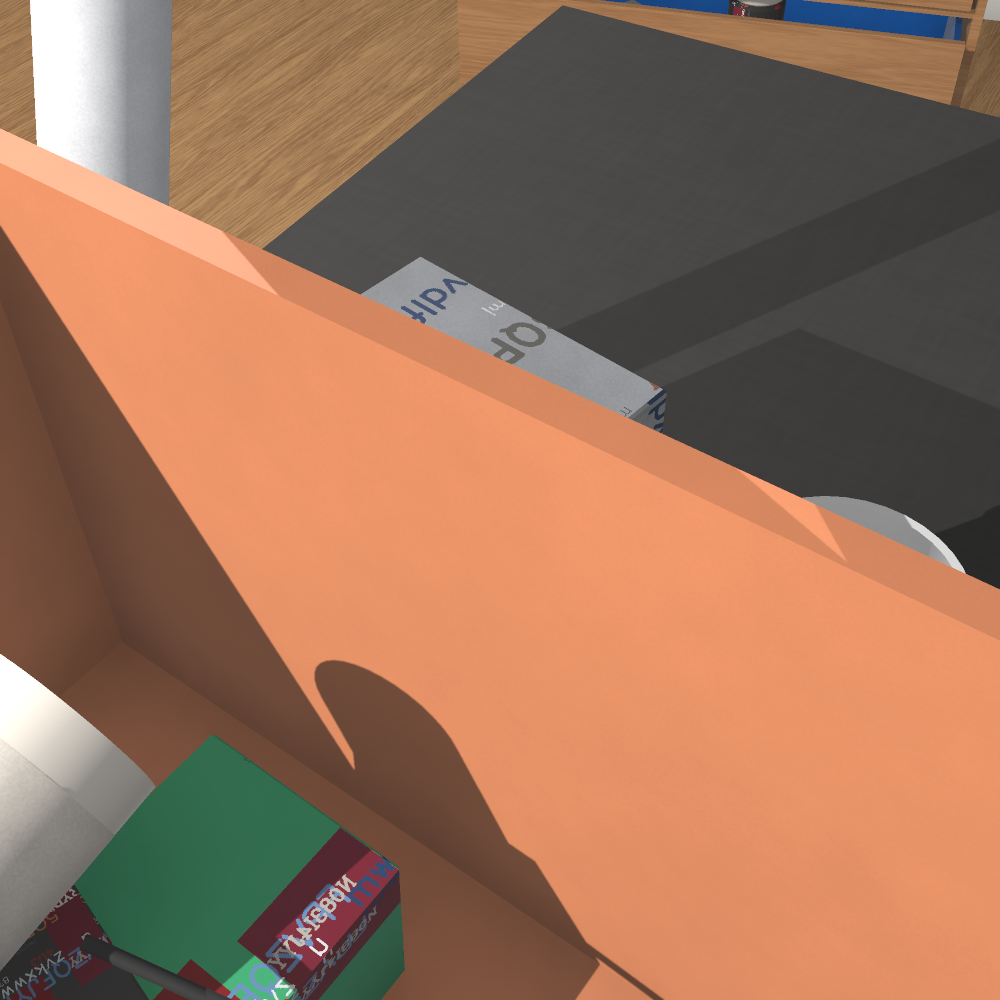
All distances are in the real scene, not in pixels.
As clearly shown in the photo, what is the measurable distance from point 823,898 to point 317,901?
0.134 metres

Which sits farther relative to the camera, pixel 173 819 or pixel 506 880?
pixel 506 880

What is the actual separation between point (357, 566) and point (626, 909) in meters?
0.127

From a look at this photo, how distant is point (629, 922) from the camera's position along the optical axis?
378 millimetres

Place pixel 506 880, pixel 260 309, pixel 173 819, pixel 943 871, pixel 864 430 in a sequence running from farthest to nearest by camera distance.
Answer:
pixel 864 430 → pixel 506 880 → pixel 173 819 → pixel 260 309 → pixel 943 871

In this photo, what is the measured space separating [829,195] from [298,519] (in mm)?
462

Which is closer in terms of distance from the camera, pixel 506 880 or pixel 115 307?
pixel 115 307

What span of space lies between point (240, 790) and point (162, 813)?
0.073ft

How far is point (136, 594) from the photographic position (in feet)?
1.512

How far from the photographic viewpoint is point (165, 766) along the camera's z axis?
462 mm

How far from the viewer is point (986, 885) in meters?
0.267

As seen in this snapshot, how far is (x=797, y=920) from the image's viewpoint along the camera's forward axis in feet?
1.052

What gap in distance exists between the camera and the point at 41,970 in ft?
1.098

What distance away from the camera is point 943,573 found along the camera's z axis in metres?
0.235

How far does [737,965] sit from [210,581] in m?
0.195

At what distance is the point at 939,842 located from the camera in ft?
0.878

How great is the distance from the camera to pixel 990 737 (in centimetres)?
24.0

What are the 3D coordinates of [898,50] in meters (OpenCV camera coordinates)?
(0.486, -0.549, 1.594)

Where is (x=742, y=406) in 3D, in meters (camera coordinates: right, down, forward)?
(0.110, -0.043, 0.594)

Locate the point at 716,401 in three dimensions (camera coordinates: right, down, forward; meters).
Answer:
(0.099, -0.045, 0.597)

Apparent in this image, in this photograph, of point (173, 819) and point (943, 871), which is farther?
point (173, 819)

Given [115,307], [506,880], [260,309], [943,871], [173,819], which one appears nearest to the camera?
[943,871]

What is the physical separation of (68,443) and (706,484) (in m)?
0.243
